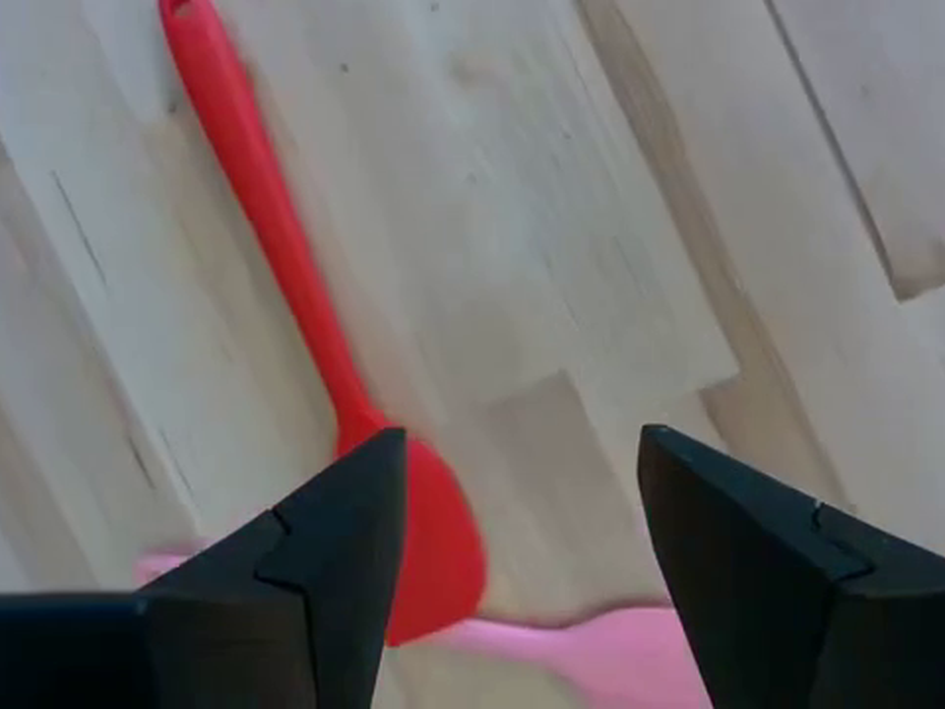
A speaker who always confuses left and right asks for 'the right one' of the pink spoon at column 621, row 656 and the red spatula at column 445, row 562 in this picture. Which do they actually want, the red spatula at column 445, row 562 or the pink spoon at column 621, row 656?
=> the red spatula
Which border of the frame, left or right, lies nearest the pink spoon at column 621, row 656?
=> right
